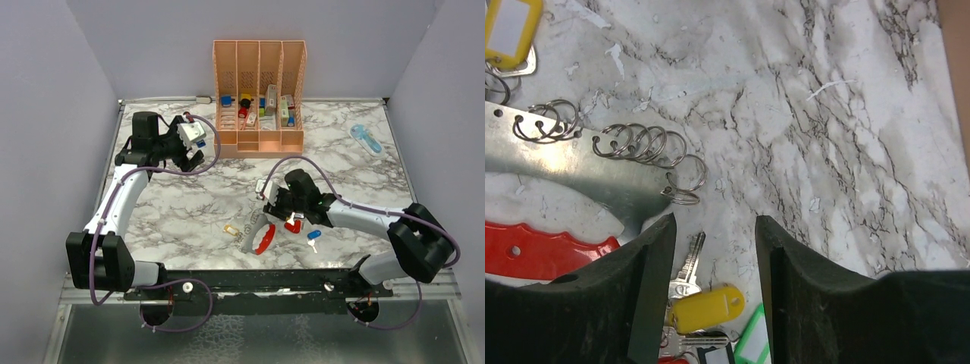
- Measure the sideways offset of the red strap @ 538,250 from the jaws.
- 98mm left
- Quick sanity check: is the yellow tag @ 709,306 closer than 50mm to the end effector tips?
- Nope
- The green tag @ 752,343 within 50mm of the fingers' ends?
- Nope
